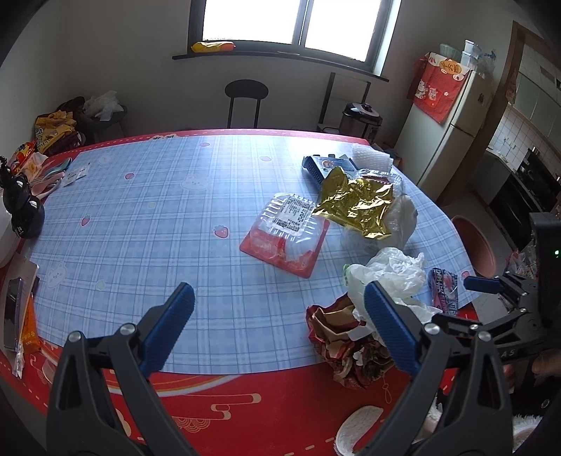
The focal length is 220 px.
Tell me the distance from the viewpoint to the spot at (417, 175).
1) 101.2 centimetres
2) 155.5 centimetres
2) 155.5 centimetres
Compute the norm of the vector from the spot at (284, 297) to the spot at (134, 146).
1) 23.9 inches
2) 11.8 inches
1) 23.9 inches
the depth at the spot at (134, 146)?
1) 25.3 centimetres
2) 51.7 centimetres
2) 51.7 centimetres
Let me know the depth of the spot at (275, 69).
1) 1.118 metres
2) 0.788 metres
1) 1.118 metres
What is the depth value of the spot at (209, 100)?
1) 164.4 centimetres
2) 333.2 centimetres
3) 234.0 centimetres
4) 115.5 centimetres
4) 115.5 centimetres
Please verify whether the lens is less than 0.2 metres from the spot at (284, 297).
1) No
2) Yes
1) No
